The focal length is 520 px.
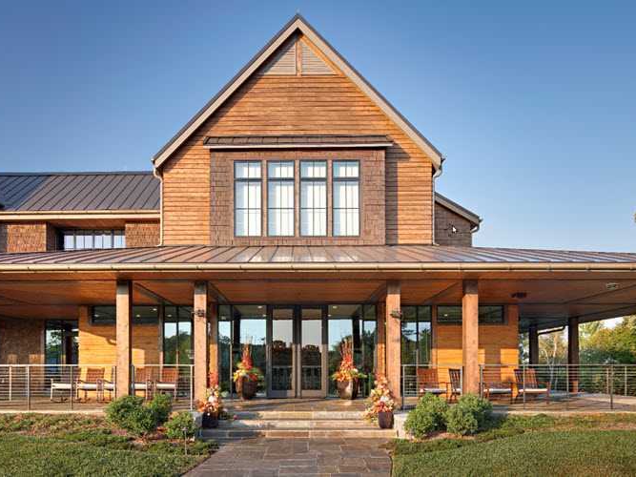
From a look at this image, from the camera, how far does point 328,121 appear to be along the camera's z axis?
1461 cm

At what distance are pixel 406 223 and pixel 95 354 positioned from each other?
33.8 feet

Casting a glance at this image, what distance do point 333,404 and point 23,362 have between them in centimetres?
1240

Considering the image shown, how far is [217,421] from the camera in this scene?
35.3 ft

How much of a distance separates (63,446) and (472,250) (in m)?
9.47

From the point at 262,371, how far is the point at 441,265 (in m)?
7.19

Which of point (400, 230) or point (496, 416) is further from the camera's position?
point (400, 230)

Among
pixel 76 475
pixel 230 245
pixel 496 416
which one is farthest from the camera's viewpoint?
pixel 230 245

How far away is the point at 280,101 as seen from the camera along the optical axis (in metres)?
14.6

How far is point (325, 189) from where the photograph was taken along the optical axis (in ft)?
46.3

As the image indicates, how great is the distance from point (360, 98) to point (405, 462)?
986 centimetres

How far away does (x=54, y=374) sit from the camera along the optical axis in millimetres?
18471

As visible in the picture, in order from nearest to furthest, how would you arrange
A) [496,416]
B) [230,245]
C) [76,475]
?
[76,475], [496,416], [230,245]

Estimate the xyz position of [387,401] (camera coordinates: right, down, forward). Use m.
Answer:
(1.42, 3.32, 10.62)

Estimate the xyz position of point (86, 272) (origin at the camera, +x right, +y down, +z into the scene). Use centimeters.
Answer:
(-468, 68, 1056)

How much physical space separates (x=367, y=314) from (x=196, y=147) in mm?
6937

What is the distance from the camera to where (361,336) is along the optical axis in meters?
15.6

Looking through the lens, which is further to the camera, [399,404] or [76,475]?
[399,404]

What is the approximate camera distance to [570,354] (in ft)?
63.9

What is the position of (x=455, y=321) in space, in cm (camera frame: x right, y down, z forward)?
(426, 259, 1608)

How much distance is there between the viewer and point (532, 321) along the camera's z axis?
71.1 feet

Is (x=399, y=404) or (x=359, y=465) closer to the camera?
(x=359, y=465)

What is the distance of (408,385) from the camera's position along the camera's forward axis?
15489 millimetres
